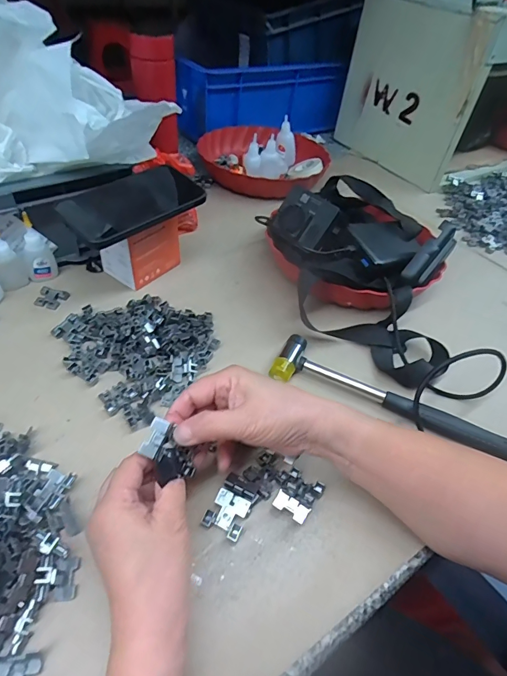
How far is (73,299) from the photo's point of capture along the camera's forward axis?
500 millimetres

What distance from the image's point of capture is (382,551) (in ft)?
1.068

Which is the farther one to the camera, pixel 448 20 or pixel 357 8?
pixel 357 8

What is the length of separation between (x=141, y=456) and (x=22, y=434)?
0.149m

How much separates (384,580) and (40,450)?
1.009 feet

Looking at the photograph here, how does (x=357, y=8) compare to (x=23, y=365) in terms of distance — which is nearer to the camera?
(x=23, y=365)

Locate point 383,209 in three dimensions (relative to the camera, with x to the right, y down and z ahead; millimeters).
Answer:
(190, -188, 601)

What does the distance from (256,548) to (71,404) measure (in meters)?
0.221

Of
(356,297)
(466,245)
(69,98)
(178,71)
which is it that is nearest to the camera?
(69,98)

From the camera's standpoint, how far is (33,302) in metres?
0.492

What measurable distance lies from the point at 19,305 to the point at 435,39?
2.769 ft

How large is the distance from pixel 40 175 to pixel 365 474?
47.3 centimetres

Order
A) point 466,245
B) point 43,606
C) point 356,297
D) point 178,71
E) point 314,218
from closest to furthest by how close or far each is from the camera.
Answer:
point 43,606
point 356,297
point 314,218
point 466,245
point 178,71

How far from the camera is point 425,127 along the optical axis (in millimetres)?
848

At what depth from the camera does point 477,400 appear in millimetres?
445

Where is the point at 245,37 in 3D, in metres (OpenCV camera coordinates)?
(-0.018, -0.657, 0.906)

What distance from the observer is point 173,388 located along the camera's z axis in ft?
1.350

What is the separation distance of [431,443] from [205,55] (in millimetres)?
1096

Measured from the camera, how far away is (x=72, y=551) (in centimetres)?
29.7

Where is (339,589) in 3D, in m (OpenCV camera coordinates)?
(0.065, 0.190, 0.302)

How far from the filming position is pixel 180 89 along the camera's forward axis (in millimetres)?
880

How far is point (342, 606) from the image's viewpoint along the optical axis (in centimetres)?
29.3
